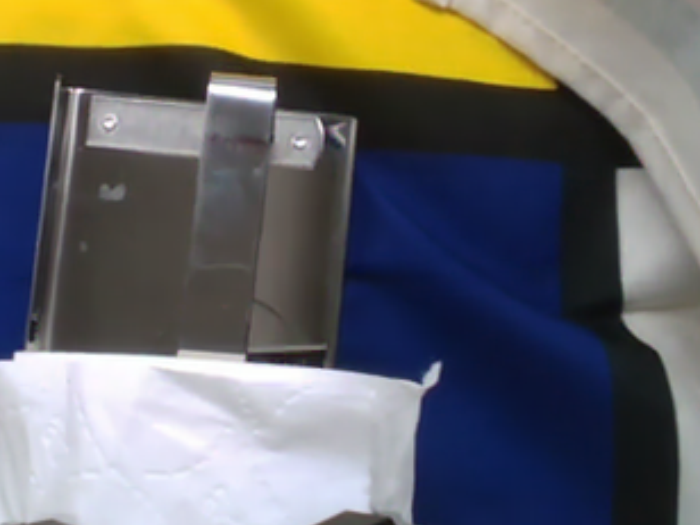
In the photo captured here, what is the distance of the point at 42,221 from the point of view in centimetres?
33.1

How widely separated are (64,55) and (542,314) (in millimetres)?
183

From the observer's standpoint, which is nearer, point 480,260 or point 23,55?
point 23,55

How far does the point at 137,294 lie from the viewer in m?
0.334

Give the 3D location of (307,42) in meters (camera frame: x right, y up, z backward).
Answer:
(-0.015, 0.077, -0.356)

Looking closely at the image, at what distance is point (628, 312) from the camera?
0.369 meters

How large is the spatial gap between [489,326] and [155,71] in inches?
5.59

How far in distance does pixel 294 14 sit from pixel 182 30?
0.039 metres

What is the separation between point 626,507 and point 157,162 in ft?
0.635

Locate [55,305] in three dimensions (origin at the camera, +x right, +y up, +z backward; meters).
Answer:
(-0.096, -0.014, -0.329)

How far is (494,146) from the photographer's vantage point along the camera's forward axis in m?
0.365

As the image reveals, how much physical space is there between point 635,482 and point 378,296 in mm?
105

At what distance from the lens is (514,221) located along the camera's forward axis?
1.192 ft

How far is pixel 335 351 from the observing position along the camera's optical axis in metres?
0.346

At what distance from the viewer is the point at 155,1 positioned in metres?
0.346

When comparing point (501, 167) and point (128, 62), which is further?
point (501, 167)

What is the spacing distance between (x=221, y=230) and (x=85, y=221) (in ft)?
0.247

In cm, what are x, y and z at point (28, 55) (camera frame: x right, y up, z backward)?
(-10.8, 7.0, -33.6)

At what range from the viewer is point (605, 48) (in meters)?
0.355

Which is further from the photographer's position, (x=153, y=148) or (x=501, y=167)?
(x=501, y=167)

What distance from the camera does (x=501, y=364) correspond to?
0.354 m
